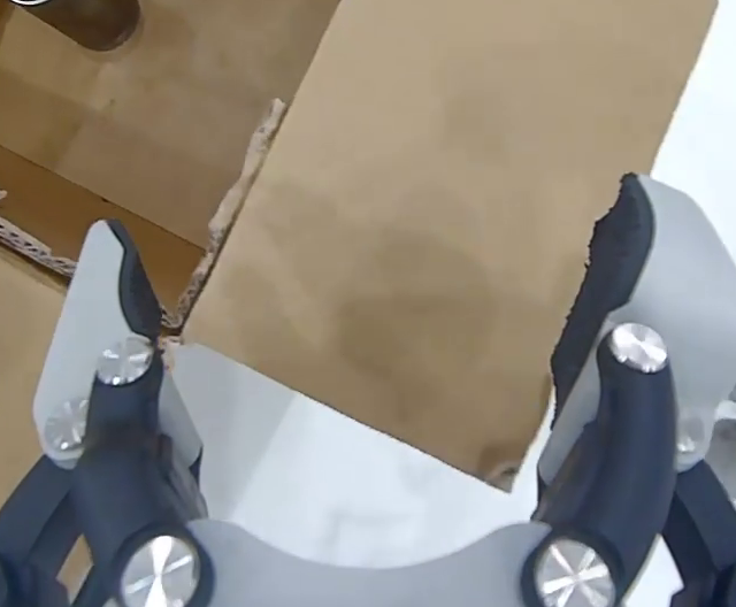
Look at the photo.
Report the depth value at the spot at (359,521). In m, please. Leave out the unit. 0.352
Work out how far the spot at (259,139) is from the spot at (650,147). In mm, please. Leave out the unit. 134
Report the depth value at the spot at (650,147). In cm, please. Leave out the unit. 17.1
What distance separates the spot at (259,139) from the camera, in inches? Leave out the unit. 7.4
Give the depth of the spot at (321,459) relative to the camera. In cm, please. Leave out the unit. 35.3
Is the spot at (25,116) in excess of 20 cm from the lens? yep
